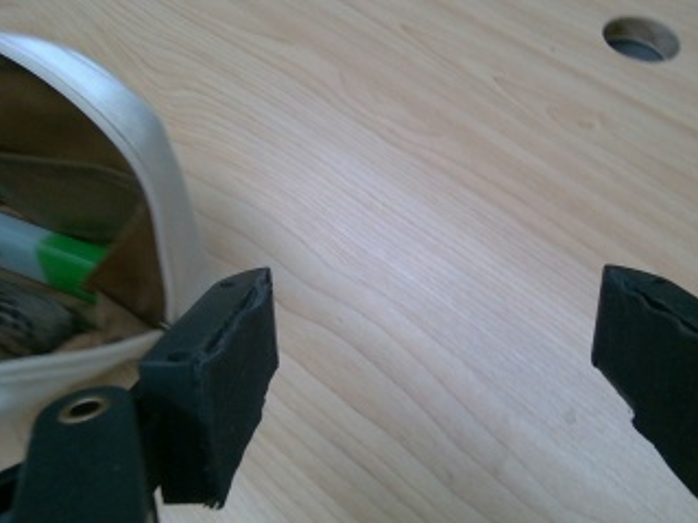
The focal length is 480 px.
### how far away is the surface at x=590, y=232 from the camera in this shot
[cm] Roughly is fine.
around 22 cm

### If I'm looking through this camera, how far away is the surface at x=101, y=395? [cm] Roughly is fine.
around 7 cm

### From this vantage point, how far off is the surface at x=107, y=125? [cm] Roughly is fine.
around 14 cm

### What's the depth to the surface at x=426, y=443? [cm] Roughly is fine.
around 18 cm

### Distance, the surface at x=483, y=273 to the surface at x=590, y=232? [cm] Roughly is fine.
around 6 cm

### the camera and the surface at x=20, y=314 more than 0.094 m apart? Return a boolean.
true

